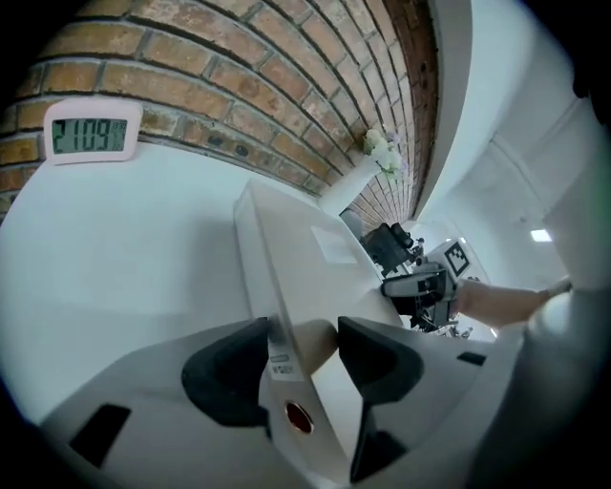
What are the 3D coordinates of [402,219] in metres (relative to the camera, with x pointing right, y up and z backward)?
(1.703, 0.452, -2.272)

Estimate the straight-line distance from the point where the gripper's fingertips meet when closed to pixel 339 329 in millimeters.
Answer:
24

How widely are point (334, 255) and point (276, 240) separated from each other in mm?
68

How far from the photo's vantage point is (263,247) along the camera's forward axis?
0.109 metres

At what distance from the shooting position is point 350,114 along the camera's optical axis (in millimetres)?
313

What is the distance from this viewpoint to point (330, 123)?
319 mm

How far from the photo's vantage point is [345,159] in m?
0.464

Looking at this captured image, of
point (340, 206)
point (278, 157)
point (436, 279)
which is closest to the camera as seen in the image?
point (436, 279)

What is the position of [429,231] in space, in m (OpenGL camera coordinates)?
(3.661, 0.388, -3.544)

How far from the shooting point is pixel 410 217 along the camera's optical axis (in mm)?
2586

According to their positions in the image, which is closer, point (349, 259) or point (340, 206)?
point (349, 259)

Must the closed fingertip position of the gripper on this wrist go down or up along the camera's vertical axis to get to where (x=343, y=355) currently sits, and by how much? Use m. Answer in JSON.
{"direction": "down", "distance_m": 0.024}

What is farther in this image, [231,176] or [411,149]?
[411,149]

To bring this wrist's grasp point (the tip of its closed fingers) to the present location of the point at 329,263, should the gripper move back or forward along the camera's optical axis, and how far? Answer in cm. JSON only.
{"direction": "forward", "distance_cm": 3.2}

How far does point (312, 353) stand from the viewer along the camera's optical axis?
81mm

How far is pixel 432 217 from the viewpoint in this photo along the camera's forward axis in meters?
2.755

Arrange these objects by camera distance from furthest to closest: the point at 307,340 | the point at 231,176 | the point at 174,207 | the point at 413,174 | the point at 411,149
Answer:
1. the point at 413,174
2. the point at 411,149
3. the point at 231,176
4. the point at 174,207
5. the point at 307,340

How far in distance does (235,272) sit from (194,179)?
0.174 meters

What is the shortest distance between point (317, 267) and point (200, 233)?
14.4 cm

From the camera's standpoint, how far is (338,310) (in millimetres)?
114

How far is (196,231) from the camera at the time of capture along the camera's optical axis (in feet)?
0.486

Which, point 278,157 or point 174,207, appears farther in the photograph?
point 278,157

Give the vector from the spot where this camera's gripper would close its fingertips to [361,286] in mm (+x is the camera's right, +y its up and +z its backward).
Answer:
(54, 6, -44)

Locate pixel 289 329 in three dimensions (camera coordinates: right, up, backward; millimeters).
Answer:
(-11, -55, -84)

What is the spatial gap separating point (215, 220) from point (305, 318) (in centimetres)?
17.3

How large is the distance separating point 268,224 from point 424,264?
1.027ft

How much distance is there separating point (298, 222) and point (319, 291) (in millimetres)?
73
